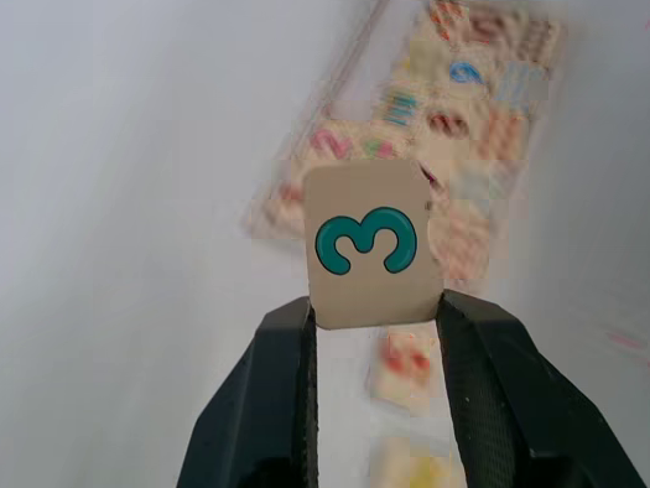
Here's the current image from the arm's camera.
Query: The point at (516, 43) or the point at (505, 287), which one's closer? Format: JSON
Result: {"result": "point at (505, 287)"}
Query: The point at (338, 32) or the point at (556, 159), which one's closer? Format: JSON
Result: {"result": "point at (556, 159)"}
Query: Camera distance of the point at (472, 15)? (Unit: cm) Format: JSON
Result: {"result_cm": 30.0}
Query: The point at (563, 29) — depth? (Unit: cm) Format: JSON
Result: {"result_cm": 29.2}
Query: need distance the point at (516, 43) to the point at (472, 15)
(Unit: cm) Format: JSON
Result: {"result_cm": 3.3}
